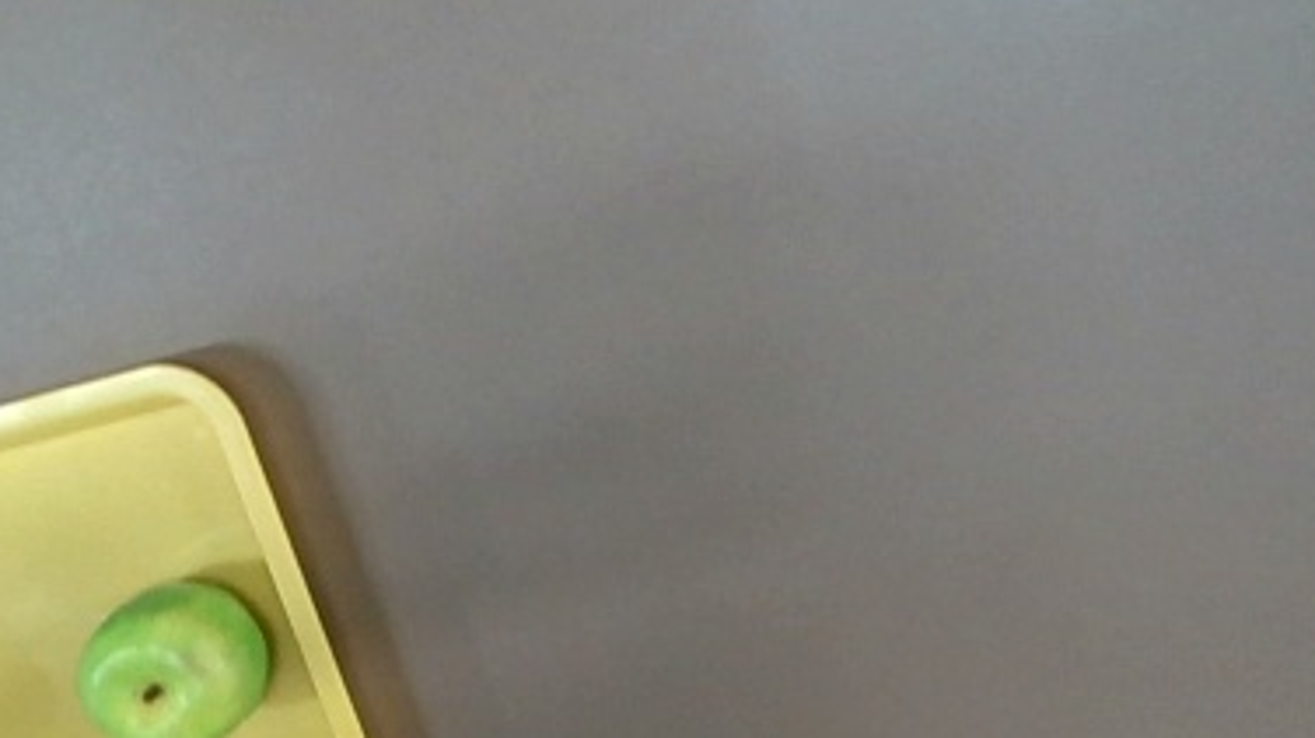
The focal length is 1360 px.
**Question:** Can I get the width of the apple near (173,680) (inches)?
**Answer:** About 3.4 in.

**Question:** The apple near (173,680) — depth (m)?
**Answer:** About 0.617 m.

